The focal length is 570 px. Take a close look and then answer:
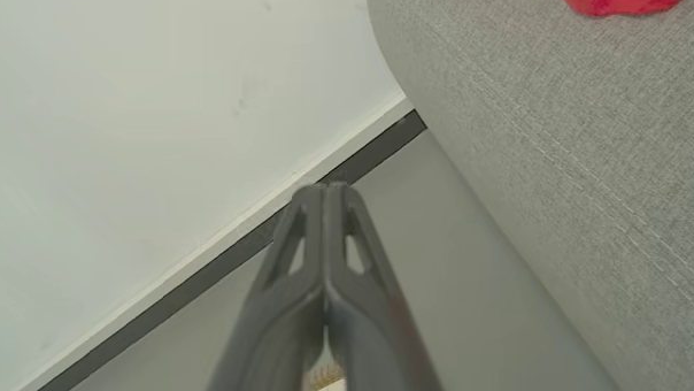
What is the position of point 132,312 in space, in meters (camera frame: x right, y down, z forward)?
(-0.329, 0.179, 0.842)

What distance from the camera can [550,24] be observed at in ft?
0.832

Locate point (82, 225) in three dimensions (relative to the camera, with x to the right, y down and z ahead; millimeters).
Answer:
(-358, 41, 741)

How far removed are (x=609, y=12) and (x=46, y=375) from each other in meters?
0.955

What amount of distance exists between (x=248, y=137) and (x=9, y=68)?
27.8cm

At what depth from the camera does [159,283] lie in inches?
32.51

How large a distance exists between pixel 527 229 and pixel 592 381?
27.5 centimetres

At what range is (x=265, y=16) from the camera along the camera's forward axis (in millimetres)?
627

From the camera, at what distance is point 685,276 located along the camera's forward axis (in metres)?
0.185

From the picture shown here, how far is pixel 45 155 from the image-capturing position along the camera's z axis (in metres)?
0.668

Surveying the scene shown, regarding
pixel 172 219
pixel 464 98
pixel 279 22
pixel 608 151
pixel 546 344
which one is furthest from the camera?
pixel 172 219

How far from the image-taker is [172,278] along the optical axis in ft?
2.698

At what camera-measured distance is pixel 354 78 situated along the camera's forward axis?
27.49 inches

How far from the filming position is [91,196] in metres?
0.716

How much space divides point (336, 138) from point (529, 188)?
497 mm

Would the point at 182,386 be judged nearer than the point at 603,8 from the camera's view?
No

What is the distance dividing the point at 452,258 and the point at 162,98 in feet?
1.286

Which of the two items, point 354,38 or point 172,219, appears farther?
point 172,219

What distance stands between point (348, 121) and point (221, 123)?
0.546ft

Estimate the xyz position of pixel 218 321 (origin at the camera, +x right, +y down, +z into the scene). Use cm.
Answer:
(-18.8, 18.4, 80.7)

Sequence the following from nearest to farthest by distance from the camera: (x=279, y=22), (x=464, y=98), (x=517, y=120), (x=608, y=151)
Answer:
(x=608, y=151)
(x=517, y=120)
(x=464, y=98)
(x=279, y=22)

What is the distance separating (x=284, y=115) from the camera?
708 millimetres
